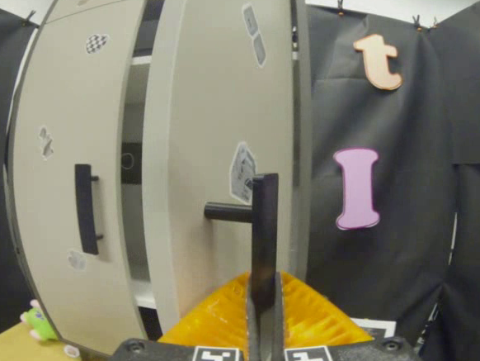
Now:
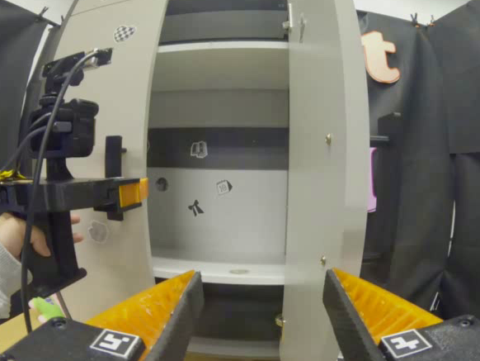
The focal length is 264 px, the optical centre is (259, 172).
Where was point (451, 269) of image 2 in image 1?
[451, 282]
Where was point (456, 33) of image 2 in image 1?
[460, 37]
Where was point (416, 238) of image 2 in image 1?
[414, 251]
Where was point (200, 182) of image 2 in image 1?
hidden
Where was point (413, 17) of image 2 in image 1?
[415, 19]
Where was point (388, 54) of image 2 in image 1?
[390, 58]
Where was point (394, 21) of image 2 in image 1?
[396, 24]
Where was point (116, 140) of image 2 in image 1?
[84, 167]
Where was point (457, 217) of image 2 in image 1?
[458, 230]
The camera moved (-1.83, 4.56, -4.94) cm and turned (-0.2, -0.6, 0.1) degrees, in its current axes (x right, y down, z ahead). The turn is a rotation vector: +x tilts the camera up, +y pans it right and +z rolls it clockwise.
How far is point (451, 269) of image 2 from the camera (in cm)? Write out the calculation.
Match in image 1: (451, 282)
Lens distortion: too large to triangulate
Depth by eye ≈ 86.0 cm
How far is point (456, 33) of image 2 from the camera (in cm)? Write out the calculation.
Match in image 1: (460, 37)
Lens distortion: too large to triangulate
Depth by eye ≈ 73.3 cm
